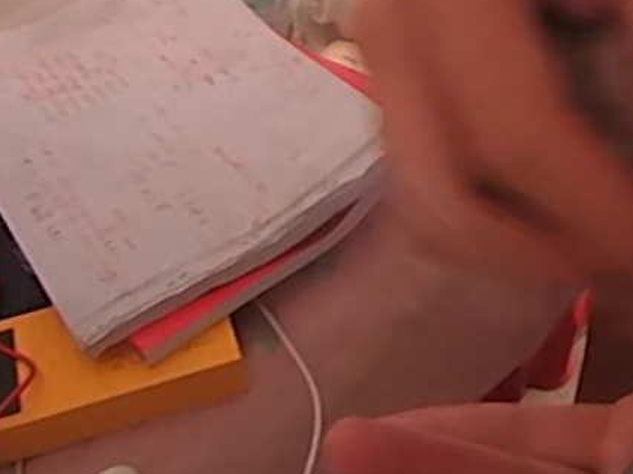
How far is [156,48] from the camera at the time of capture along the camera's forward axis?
615 mm

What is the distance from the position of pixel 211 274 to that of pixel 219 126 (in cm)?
11.8

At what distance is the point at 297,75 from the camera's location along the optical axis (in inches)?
22.43

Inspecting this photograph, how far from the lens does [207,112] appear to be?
569mm

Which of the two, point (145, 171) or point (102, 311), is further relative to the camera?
point (145, 171)

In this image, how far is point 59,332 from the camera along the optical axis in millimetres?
485

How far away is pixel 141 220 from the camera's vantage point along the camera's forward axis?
1.651ft

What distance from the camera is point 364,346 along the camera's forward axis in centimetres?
52.3

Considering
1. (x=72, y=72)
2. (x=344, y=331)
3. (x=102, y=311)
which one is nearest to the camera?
(x=102, y=311)

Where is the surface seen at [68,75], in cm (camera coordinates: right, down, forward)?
(-16.3, -10.6, 60.6)

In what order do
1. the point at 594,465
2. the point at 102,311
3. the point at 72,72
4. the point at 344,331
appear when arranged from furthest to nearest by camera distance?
the point at 72,72, the point at 344,331, the point at 102,311, the point at 594,465

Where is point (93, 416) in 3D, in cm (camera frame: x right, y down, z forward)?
(-11.2, 9.0, 46.3)

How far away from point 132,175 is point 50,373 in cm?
12.6

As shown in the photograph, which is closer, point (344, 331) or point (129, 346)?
point (129, 346)

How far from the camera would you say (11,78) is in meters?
0.602

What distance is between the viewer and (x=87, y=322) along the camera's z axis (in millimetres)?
459

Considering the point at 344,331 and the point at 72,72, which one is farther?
the point at 72,72

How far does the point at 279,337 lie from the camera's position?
0.496 metres

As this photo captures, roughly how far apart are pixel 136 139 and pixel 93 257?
100 mm

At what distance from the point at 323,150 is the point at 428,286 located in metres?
0.102

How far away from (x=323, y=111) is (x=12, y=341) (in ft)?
0.707

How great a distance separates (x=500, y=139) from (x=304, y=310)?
1.112ft

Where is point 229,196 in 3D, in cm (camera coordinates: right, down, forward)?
(-4.8, -2.2, 51.2)
